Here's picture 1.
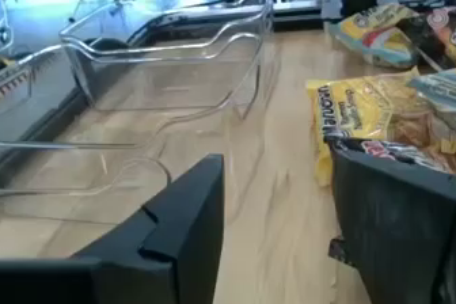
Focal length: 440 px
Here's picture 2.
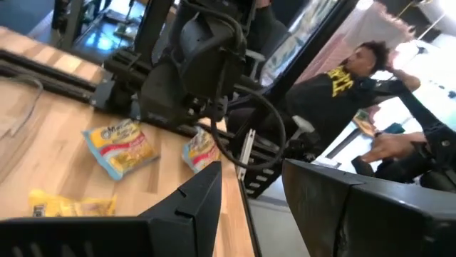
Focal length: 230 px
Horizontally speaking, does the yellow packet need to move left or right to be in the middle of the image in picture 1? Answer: left
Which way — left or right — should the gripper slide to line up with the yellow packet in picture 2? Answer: left
